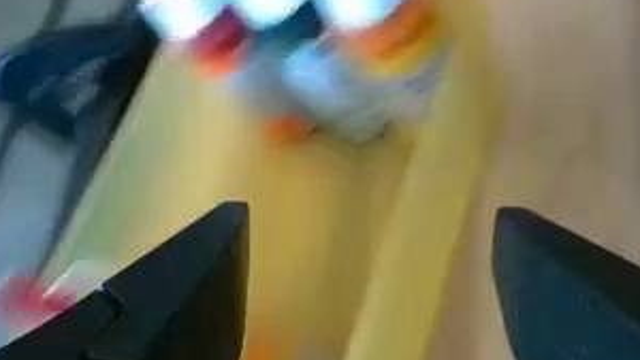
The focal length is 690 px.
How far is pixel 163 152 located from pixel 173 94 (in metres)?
0.024

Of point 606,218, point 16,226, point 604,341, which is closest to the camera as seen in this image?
point 604,341

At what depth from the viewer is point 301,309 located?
0.272 m

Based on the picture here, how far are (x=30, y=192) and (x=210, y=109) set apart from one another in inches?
62.74

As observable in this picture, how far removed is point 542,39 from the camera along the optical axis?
0.280m

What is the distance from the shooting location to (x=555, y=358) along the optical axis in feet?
0.285

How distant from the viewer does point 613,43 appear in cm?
26.5

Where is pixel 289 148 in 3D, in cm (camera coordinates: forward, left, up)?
(30.9, 1.4, 1.5)

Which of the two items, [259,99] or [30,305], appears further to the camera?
[259,99]

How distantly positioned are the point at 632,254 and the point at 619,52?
81 millimetres

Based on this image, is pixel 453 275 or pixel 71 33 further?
pixel 71 33

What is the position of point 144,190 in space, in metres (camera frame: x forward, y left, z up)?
(0.280, 0.071, -0.004)

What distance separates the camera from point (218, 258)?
0.276 ft

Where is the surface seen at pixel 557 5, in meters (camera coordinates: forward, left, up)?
(0.284, -0.100, 0.073)

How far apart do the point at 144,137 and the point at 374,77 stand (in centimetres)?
10.0

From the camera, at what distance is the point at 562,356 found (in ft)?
0.281

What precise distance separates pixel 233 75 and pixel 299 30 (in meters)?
0.044

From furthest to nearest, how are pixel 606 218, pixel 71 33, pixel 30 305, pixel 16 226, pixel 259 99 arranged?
pixel 16 226
pixel 71 33
pixel 259 99
pixel 606 218
pixel 30 305

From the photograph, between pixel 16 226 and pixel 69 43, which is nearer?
pixel 69 43

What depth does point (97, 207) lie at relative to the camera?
0.860 feet

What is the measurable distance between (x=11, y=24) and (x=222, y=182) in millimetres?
2152

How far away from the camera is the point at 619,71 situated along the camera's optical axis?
0.849 ft

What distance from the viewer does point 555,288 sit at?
3.38 inches
